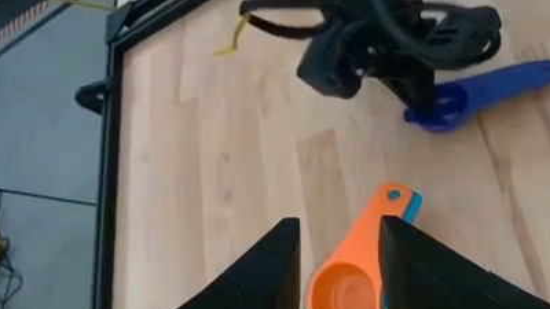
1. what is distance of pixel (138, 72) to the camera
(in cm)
About 72.7 centimeters
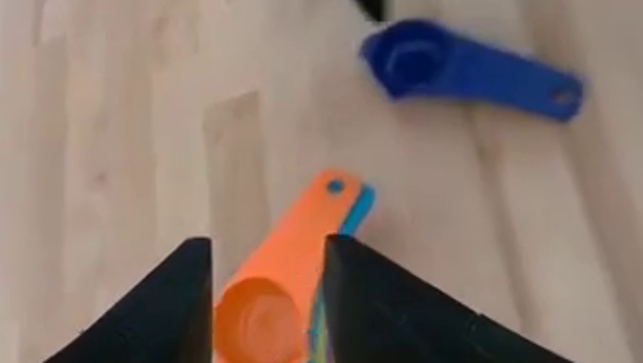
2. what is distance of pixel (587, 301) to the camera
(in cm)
About 36.5 centimeters
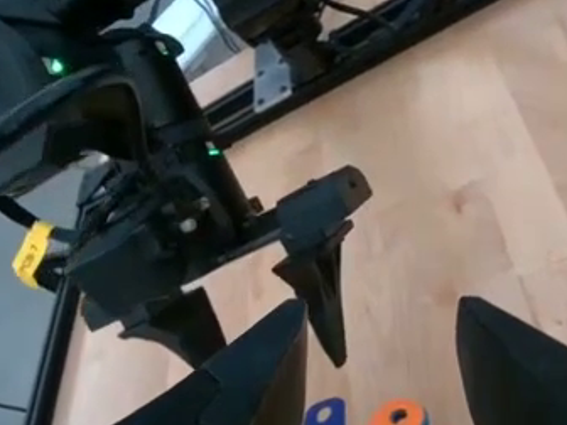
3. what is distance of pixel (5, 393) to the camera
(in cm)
About 236.9 centimeters
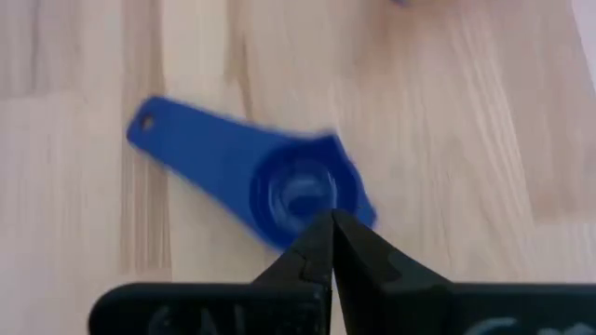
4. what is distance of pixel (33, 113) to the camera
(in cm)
About 16.4 centimeters
